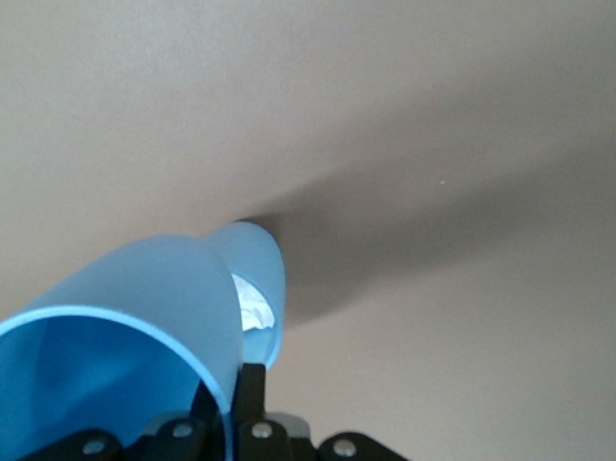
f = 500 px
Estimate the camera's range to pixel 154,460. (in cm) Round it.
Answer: 10 cm.
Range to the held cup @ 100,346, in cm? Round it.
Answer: 20 cm.
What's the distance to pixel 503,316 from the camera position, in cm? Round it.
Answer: 37 cm.
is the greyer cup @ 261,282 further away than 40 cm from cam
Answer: Nope.
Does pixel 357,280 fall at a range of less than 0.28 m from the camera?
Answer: Nope.
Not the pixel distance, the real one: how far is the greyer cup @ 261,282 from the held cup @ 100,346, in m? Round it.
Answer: 0.09 m.
